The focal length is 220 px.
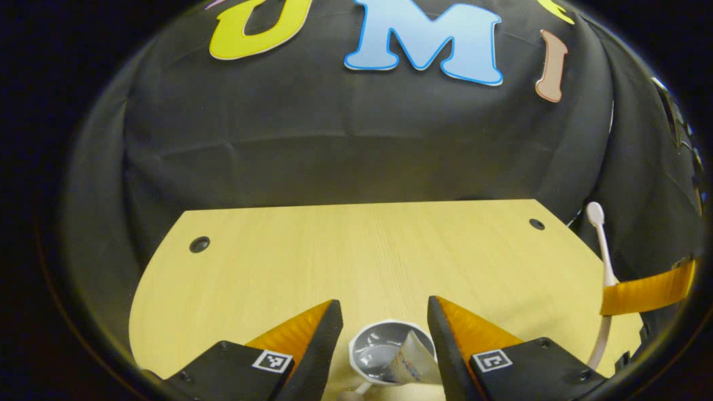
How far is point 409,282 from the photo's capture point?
0.311m

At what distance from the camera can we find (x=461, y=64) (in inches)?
13.92

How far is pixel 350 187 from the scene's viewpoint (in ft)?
1.648

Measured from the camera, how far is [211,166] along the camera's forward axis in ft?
1.475

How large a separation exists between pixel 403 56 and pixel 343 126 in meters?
0.222

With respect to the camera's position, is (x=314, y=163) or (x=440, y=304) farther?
(x=314, y=163)

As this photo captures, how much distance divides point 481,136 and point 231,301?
25.25 inches

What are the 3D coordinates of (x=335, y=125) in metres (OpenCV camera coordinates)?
(-0.047, -0.179, 0.429)

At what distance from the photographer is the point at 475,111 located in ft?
1.363

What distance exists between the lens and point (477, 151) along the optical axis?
46.1 centimetres

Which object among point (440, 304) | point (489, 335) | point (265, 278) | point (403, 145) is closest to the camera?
point (489, 335)

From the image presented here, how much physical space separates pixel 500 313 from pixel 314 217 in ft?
1.403

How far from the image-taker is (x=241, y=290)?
0.935 feet

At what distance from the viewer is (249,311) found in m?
0.250

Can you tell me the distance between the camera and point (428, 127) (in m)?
0.436

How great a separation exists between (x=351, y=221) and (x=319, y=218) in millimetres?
73

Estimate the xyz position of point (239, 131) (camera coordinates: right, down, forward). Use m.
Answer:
(-0.269, -0.178, 0.415)

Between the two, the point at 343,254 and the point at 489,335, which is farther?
the point at 343,254

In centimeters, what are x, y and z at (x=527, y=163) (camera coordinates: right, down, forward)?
(46.1, -12.7, 44.8)

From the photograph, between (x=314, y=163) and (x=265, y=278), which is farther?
(x=314, y=163)

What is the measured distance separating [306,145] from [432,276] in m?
0.385

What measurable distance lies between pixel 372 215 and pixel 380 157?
5.88 inches

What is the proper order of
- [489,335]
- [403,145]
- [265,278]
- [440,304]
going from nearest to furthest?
[489,335]
[440,304]
[265,278]
[403,145]
